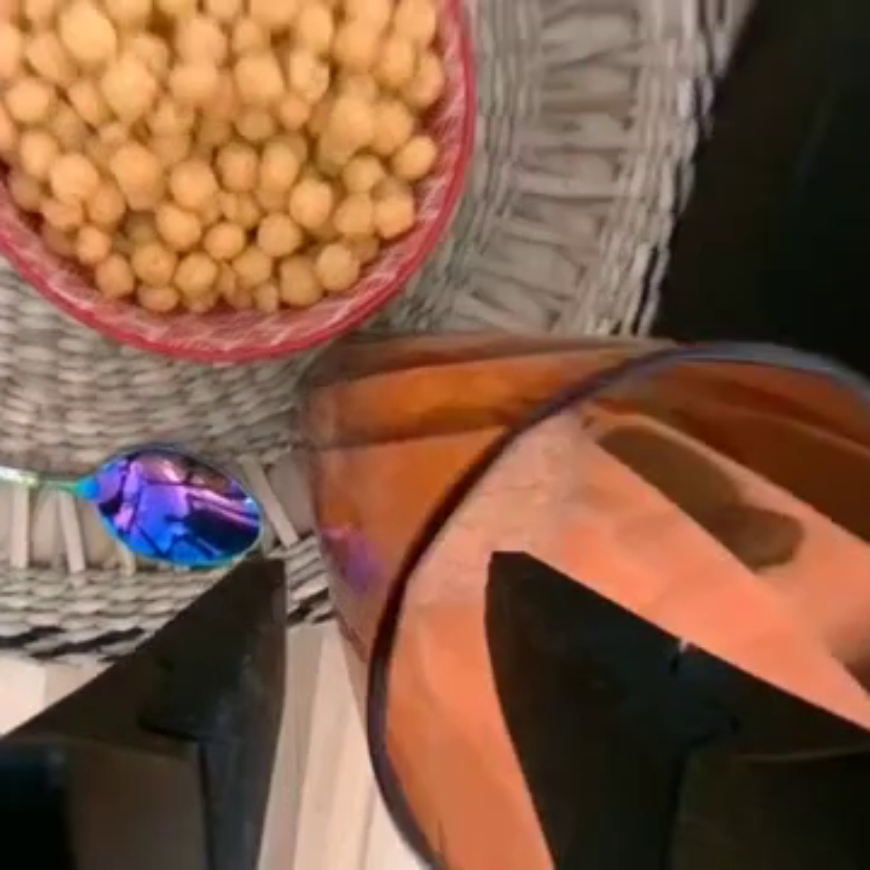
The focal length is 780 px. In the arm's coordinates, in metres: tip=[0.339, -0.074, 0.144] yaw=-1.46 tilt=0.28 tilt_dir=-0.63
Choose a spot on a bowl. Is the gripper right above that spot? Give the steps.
Bowl: pixel (199, 158)
Where the gripper would land: (269, 427)
Gap right in the image ≈ -0.023 m
Gap up in the image ≈ 0.073 m
Image right, in the arm's axes = (cos(yaw), sin(yaw)) = (cos(-1.46), sin(-1.46)) = (0.111, -0.994)
Image up, in the arm's axes = (-sin(yaw), cos(yaw)) = (0.994, 0.111)
Move = gap right × image right + gap up × image up = -0.023 × (0.111, -0.994) + 0.073 × (0.994, 0.111) = (0.070, 0.031) m
Goal = tip + move = (0.339, -0.074) + (0.070, 0.031) = (0.409, -0.043) m
Length of the move = √(0.070² + 0.031²) = 0.077 m
Lined up (within 0.02 m)? 0.077 ≥ 0.02, so no
